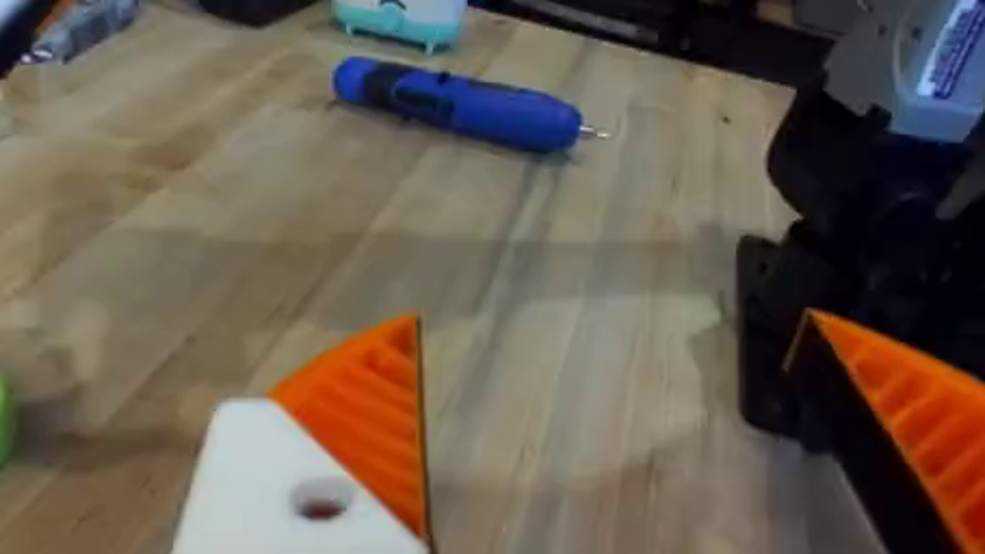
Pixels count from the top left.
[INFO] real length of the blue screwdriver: 21.0cm
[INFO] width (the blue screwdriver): 4.6cm
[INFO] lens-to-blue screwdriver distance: 62.9cm
